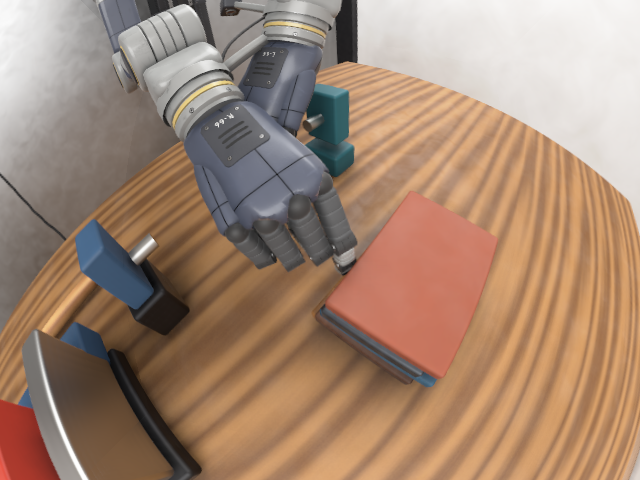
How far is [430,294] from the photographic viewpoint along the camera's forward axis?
168 millimetres

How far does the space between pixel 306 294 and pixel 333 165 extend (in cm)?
17.3

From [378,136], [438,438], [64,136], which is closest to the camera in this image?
[438,438]

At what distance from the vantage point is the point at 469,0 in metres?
0.838

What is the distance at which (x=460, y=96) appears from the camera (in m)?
0.521

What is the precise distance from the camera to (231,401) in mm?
185

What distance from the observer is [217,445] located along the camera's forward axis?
15.9cm

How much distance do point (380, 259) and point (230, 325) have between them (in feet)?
0.515

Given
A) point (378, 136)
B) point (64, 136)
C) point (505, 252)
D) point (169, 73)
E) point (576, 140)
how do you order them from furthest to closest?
point (576, 140) → point (64, 136) → point (378, 136) → point (505, 252) → point (169, 73)

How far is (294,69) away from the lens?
175 millimetres

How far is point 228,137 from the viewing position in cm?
14.3

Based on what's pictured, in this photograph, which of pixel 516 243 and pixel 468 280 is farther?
pixel 516 243

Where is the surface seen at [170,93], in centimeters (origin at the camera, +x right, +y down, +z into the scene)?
(-10.2, -10.0, 13.1)

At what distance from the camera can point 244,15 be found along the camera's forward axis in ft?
2.403

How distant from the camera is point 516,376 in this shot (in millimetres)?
171

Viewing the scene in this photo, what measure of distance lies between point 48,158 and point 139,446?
0.952 m

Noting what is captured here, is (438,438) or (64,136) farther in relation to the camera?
(64,136)

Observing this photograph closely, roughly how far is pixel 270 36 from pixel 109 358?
0.350 metres

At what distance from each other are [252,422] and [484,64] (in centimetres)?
196.8

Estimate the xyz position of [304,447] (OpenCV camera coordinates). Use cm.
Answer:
(-1.3, 17.4, 16.1)

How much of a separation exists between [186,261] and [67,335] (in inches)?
6.86

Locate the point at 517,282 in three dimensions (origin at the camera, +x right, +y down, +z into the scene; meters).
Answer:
(0.232, 0.050, 0.229)
